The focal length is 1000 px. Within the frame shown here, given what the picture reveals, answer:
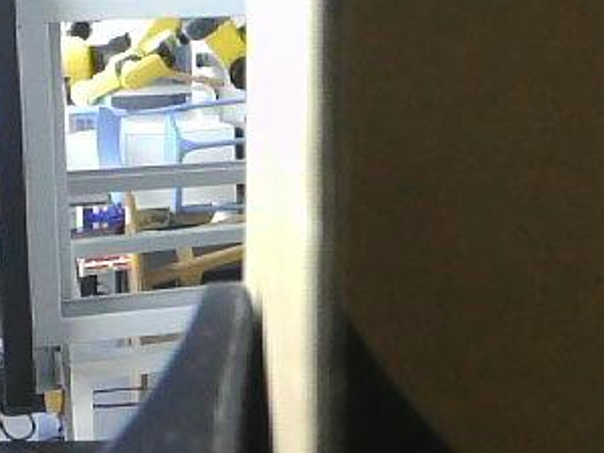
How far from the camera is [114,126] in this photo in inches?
208.90

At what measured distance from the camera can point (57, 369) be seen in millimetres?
2057

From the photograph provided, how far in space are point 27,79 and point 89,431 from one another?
818 millimetres

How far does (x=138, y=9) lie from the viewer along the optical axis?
181.0cm

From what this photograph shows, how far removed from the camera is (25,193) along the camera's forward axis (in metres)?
1.822

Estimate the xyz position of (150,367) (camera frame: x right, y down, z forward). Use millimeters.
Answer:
(-325, 297, 2191)

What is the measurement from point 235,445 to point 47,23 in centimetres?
177.2

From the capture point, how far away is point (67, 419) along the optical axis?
2186 mm

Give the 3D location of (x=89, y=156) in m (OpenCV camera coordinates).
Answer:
(-1.145, -0.373, 5.353)

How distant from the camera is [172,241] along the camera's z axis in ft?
10.321

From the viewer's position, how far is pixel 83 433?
2196mm

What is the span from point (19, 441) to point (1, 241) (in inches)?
17.45

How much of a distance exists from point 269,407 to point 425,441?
3.0 centimetres

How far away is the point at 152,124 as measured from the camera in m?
5.369

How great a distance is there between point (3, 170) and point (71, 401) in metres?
0.590

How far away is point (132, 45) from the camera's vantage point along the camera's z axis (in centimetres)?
392.3

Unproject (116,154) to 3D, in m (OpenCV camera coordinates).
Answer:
(-1.006, -0.385, 5.372)
